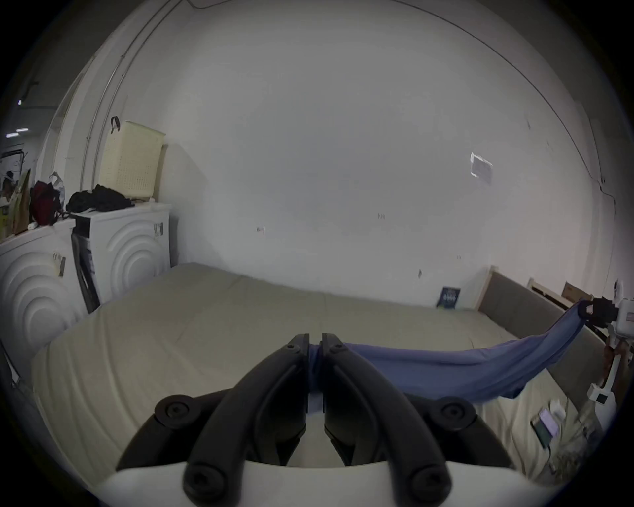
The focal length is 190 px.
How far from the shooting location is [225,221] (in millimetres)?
1050

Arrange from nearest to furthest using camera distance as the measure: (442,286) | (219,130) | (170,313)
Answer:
(170,313) → (219,130) → (442,286)

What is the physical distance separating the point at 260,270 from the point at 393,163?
0.997m

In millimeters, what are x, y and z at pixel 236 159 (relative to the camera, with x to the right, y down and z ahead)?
(-475, -560, 950)

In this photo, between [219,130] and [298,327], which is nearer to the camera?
[298,327]

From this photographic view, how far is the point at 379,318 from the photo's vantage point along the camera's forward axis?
0.785 meters

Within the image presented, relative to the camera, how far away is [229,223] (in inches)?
41.40

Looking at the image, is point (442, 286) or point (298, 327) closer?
point (298, 327)

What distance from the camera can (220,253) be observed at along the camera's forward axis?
110.4cm

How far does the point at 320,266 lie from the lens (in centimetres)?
108.4

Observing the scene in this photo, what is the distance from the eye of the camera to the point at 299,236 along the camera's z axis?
1.046 m

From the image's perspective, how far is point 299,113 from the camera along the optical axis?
86.7 centimetres

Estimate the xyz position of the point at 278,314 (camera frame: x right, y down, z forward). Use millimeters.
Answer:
(-153, 235, 700)

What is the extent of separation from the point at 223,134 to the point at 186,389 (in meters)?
1.255

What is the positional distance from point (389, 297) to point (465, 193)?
845 mm

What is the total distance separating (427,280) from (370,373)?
1220 mm

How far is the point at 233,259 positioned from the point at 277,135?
31.09 inches

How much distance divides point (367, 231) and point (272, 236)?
540 mm

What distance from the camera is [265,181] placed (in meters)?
0.978

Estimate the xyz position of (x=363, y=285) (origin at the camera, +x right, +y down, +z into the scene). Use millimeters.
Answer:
(278, 190, 1100)

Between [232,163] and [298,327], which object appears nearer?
[298,327]

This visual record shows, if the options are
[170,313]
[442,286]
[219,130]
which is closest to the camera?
[170,313]

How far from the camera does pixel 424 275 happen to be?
1063mm
